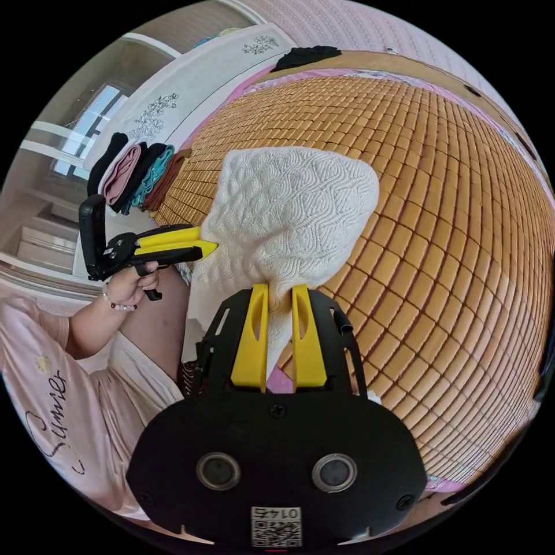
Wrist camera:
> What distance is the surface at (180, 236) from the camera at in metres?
0.181 m
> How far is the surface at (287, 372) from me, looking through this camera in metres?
0.207 m
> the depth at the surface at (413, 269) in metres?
0.152 m
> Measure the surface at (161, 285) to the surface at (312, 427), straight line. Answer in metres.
0.488 m
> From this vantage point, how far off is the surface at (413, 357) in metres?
0.139 m
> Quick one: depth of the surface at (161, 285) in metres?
0.392 m
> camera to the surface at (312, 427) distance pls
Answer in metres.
0.038 m
